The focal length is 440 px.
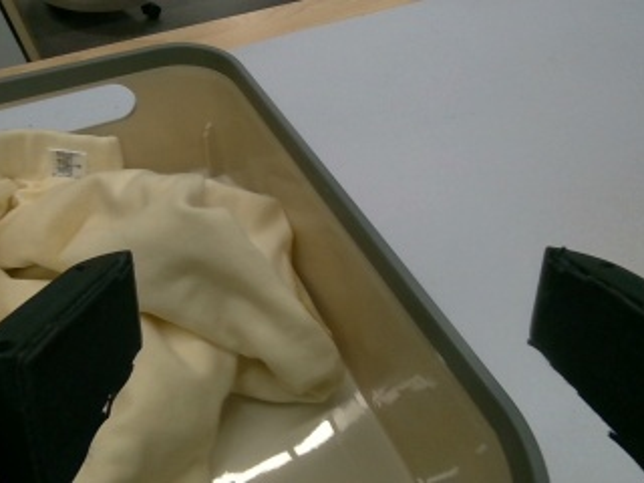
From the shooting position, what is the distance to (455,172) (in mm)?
324

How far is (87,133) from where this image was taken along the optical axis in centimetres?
25.3

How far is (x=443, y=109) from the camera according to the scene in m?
0.37

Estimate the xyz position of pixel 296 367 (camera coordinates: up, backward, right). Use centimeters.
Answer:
(-5.2, -18.0, -1.1)

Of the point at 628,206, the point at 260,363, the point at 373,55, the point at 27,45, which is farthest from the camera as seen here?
the point at 27,45

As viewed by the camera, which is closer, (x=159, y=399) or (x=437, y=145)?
(x=159, y=399)

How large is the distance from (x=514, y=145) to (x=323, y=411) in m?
0.26

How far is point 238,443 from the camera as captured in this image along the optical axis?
7.75 inches

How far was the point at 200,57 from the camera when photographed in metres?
0.24

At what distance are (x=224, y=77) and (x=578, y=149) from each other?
276 mm

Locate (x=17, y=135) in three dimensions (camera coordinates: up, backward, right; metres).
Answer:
(0.058, -0.226, -0.167)

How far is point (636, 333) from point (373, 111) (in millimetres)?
313

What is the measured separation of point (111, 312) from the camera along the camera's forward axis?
77 mm

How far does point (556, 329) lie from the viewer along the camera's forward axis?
0.09 metres

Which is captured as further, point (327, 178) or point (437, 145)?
point (437, 145)

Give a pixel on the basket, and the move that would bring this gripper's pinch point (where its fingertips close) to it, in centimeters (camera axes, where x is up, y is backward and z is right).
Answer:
(306,443), offset (-8.5, -8.6, -0.8)

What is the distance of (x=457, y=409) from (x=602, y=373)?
7.5cm

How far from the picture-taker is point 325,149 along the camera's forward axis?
32.8cm
